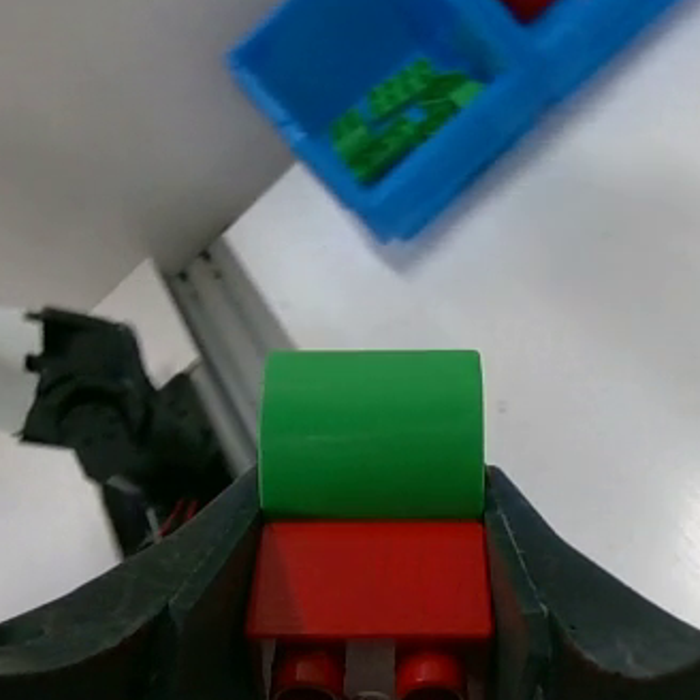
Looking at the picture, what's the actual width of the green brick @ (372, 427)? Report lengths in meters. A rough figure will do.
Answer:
0.03 m
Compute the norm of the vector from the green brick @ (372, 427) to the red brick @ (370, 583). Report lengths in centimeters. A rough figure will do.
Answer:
2 cm
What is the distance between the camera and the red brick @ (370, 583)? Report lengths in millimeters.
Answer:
109 mm
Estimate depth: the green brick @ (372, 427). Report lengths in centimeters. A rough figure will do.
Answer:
12 cm
